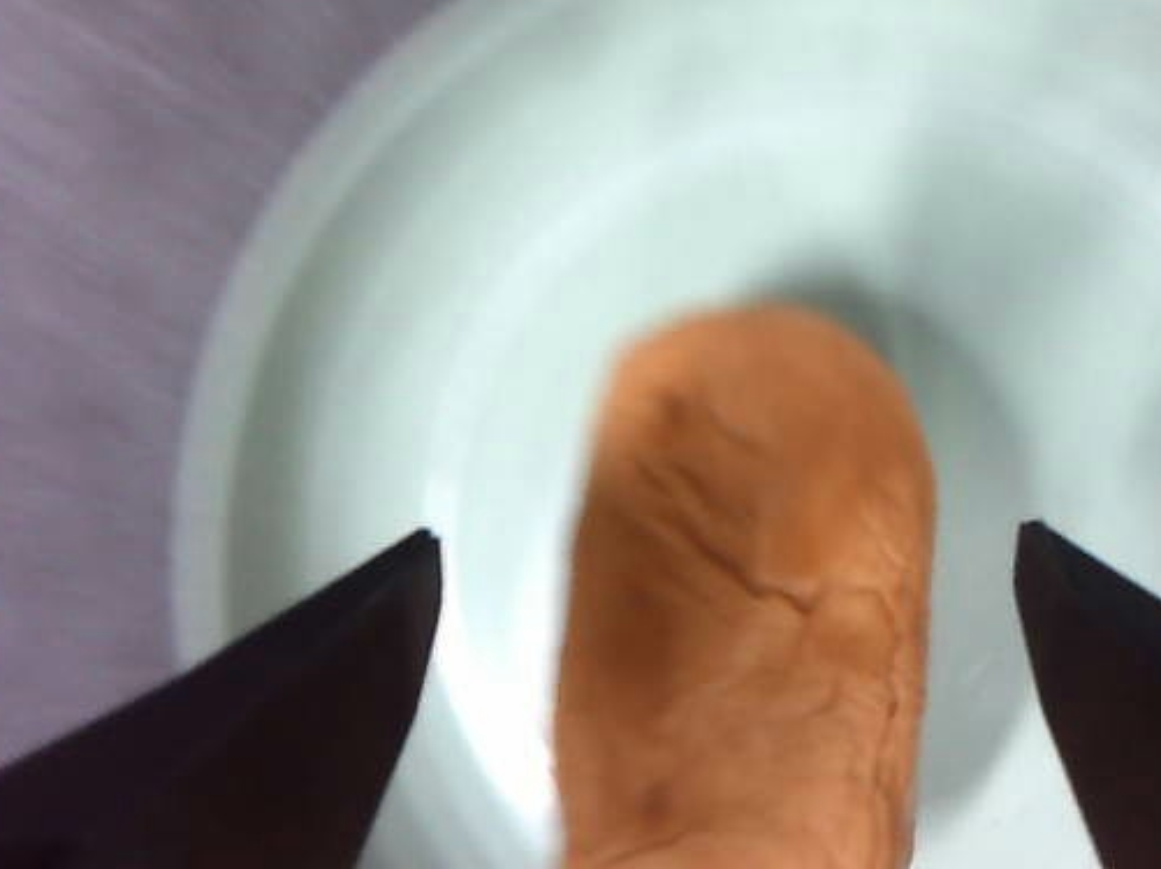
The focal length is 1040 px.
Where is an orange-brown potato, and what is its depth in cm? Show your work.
Pixel: (742, 659)
Edge pixels: (572, 581), (929, 601)
Apparent span = sqrt((929 - 572)**2 + (601 - 581)**2) = 358 px
Real span ~ 4.3 cm
Depth = focal length * real span / apparent span = 1040 * 4.3 / 358 = 12.5 cm
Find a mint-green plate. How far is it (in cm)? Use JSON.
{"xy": [965, 117], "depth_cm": 15.8}
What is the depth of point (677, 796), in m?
0.122
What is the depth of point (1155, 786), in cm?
9.3
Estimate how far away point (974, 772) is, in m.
0.159
